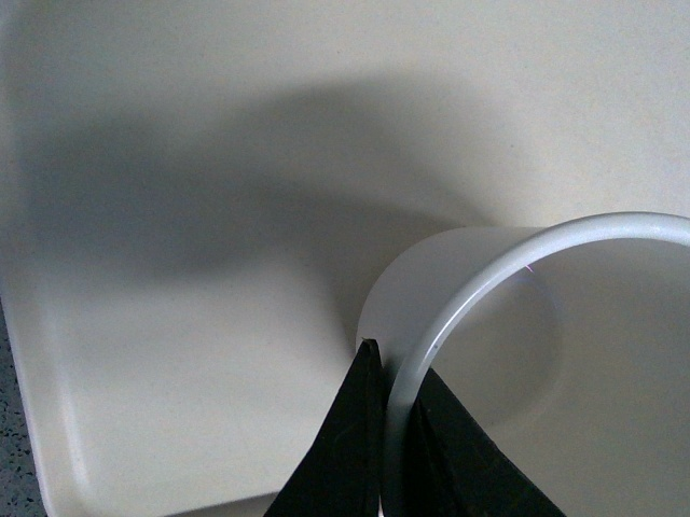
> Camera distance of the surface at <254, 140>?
Close to 153 mm.
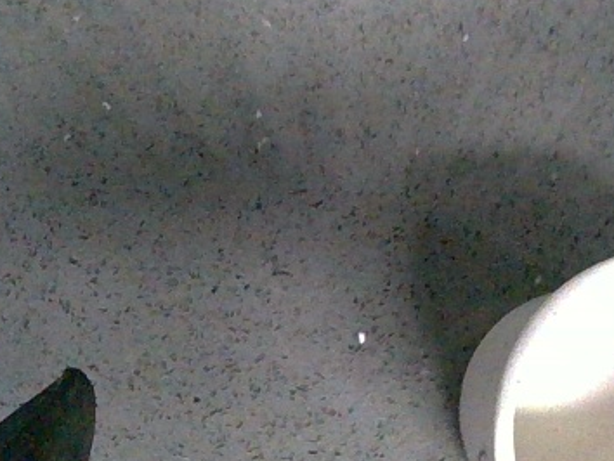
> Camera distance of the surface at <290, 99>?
Close to 265 mm.
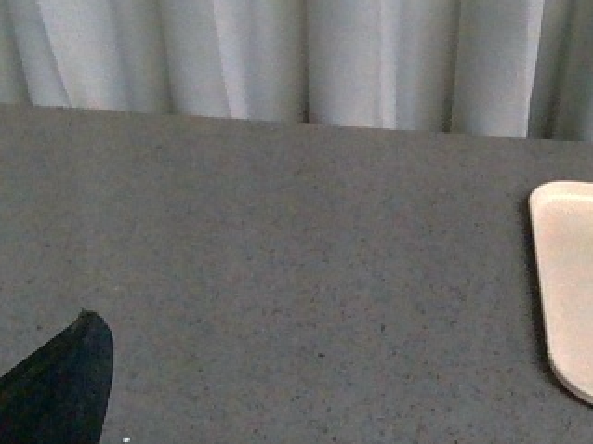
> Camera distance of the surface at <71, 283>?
Close to 501 mm.
